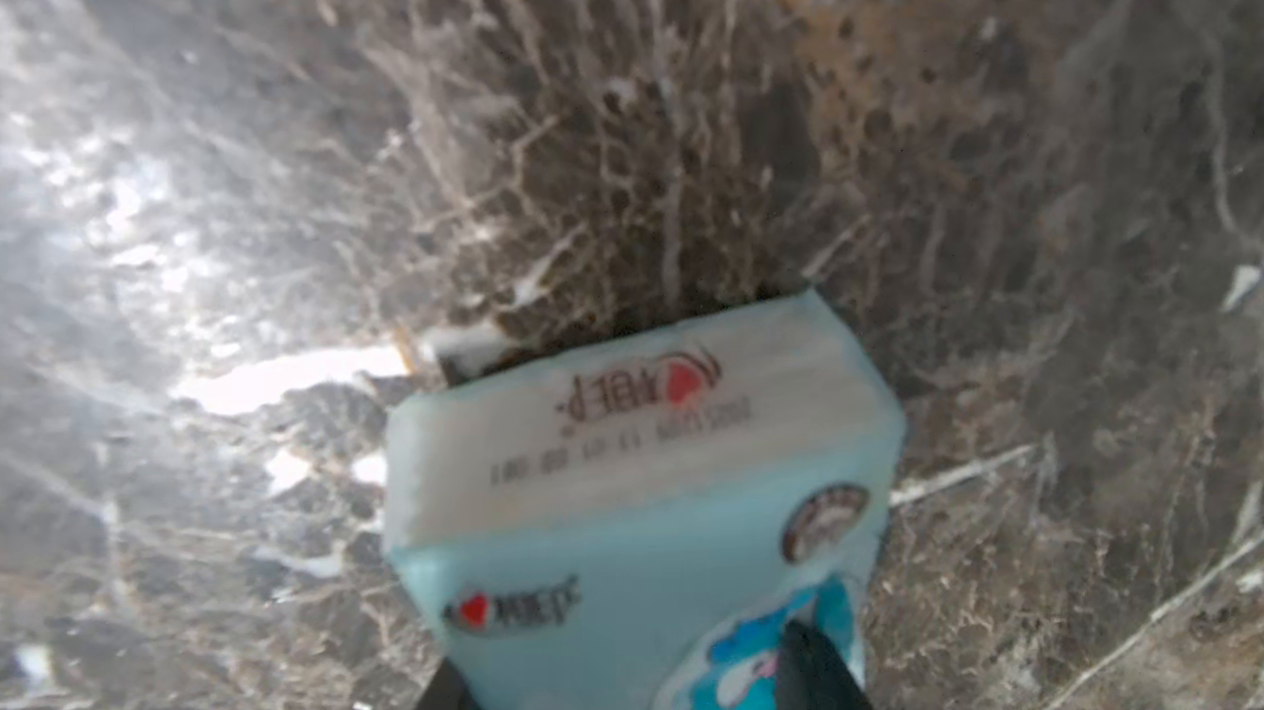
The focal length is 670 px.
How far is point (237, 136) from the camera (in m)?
0.07
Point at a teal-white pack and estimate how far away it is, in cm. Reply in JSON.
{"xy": [635, 498], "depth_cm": 6.9}
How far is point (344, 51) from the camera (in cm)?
6.4
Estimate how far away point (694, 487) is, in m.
0.07
